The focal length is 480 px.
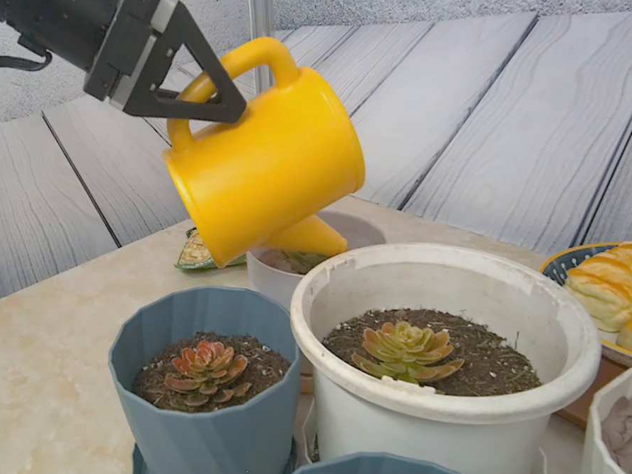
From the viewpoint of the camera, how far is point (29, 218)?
0.650 metres

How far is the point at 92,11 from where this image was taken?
24.2cm

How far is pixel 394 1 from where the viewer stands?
30.68 inches

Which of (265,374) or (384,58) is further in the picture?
(384,58)

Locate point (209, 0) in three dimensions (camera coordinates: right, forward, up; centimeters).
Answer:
(-18.6, 81.9, 38.4)

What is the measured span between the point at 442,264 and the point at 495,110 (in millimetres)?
364

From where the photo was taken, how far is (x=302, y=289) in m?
0.336

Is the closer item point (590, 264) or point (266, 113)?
point (266, 113)

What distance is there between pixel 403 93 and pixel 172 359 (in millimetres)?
564

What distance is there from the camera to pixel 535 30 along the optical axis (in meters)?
0.656

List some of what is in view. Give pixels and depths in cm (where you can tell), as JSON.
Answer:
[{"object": "small pale pot", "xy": [361, 229]}, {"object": "yellow watering can", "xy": [270, 170], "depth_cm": 32.2}]

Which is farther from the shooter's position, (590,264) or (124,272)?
(124,272)

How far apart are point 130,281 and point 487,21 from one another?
547 mm

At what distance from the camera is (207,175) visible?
316mm

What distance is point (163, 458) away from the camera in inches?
11.74

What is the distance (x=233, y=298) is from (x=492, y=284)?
18.1 cm

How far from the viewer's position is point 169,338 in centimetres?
36.6

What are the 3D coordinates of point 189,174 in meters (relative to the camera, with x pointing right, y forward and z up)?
(-0.086, 0.316, 0.039)
